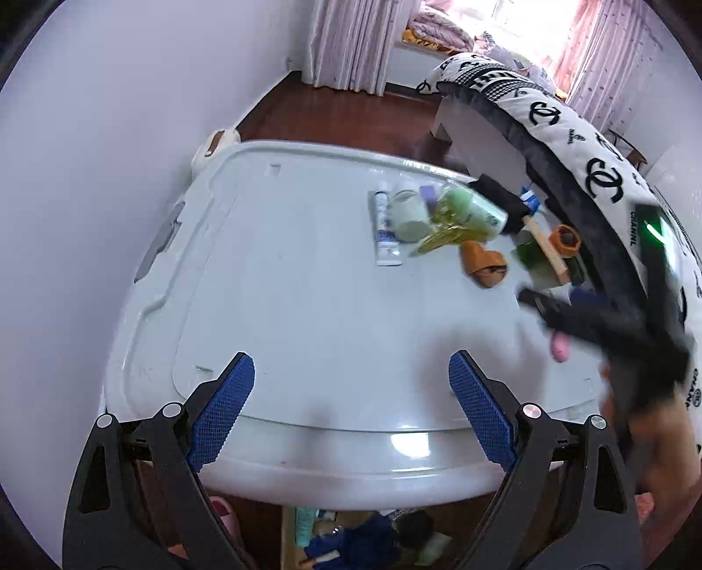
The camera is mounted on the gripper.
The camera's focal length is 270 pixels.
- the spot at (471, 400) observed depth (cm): 9
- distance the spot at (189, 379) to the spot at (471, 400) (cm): 21
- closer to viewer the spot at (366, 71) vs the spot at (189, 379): spot at (189, 379)
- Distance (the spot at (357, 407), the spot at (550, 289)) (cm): 32
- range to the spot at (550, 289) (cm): 32
